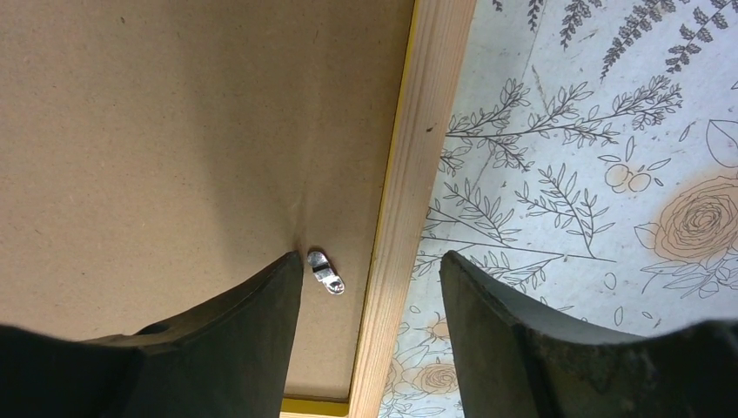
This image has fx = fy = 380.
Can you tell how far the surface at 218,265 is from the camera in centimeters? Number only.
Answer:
15.4
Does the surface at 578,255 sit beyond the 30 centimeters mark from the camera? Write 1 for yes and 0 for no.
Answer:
0
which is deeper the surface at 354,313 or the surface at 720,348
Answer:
surface at 354,313
